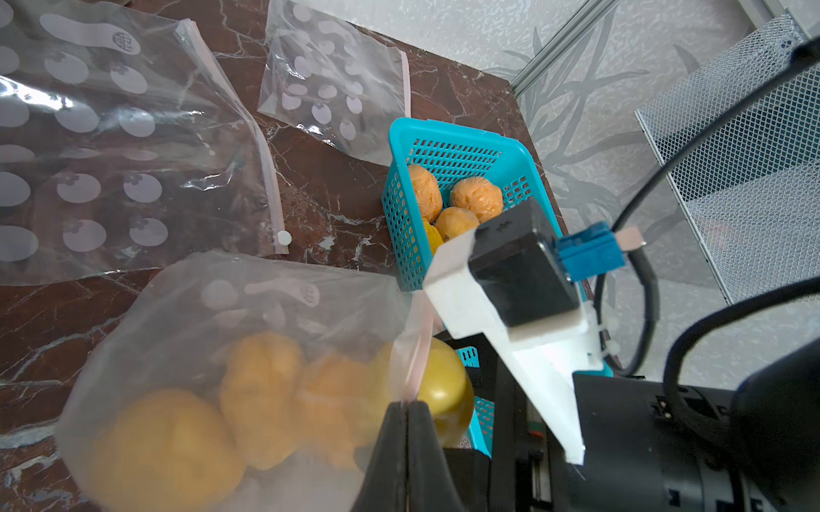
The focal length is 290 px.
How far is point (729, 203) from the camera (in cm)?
43.1
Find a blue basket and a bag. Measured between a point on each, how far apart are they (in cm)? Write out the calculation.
Blue basket: pixel (457, 152), depth ≈ 39.7 cm
Bag: pixel (334, 80), depth ≈ 39.7 cm
Gap across the image ≈ 19.3 cm
Depth gap = 39.7 - 39.7 = 0.0 cm
Distance = sqrt(gap across the image^2 + depth gap^2) = sqrt(19.3^2 + 0.0^2) = 19.3 cm
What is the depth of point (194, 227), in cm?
27.2
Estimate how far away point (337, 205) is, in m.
0.366
